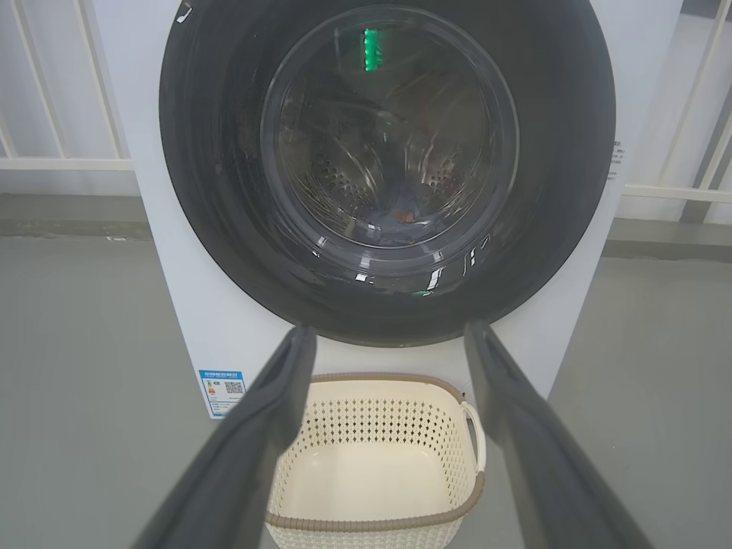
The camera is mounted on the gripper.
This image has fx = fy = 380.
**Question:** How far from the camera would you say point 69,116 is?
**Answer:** 100.0 centimeters.

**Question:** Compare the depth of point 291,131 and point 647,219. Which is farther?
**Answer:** Point 647,219.

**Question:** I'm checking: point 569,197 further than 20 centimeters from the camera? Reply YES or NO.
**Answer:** YES.

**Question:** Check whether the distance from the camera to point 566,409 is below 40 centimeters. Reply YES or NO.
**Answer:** NO.

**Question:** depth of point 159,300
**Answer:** 88.0 centimeters.

